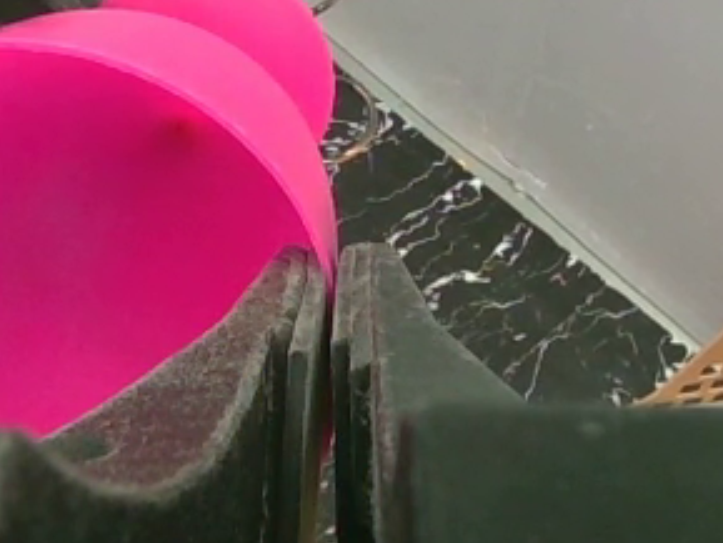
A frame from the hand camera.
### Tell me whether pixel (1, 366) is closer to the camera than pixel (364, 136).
Yes

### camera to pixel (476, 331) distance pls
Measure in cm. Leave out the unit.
75

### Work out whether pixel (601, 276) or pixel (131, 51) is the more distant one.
pixel (601, 276)

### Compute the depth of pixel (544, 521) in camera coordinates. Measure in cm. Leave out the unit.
4

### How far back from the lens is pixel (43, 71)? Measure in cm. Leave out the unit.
15

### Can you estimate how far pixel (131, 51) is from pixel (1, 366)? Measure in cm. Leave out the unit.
6

